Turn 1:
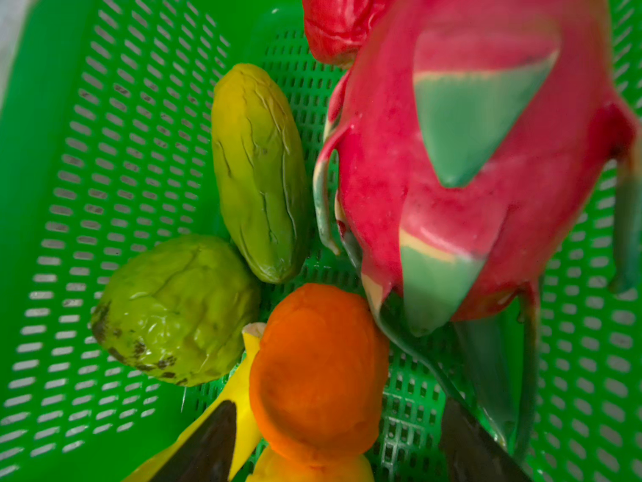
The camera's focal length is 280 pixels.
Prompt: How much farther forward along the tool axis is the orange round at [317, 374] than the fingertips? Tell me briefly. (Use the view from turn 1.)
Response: About 1.3 centimeters.

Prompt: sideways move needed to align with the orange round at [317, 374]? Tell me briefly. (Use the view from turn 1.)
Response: Approximately 0.7 centimeters to the left.

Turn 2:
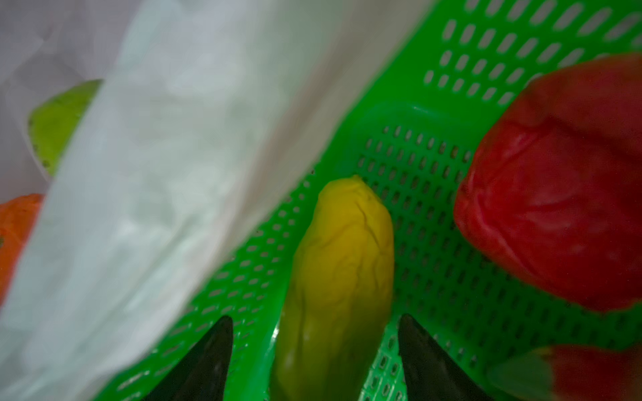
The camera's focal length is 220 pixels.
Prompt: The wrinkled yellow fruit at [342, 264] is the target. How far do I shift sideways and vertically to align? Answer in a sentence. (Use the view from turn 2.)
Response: Move the gripper 1.3 centimeters to the right and 1.7 centimeters up.

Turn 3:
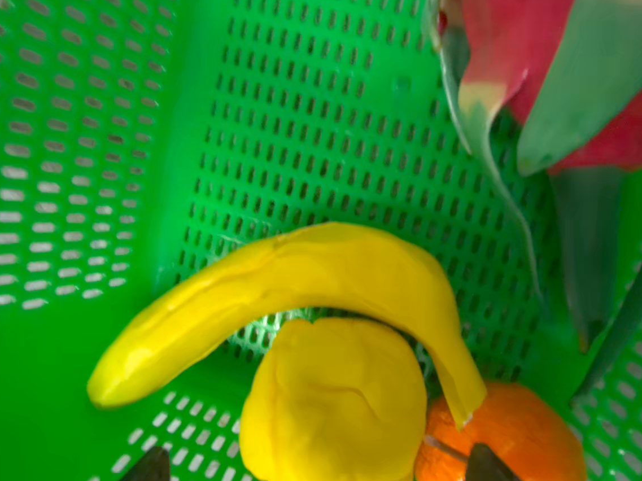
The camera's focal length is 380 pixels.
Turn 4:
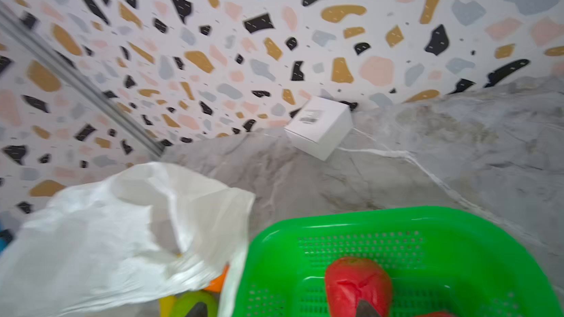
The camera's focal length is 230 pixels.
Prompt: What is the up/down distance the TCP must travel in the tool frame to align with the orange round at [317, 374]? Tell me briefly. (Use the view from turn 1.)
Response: Just 0.3 centimeters up.

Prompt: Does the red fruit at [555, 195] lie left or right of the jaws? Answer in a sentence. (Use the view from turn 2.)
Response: Pretty sure it's right.

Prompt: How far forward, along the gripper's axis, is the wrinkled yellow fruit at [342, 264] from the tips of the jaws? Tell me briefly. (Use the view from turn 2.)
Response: Approx. 1.6 centimeters.

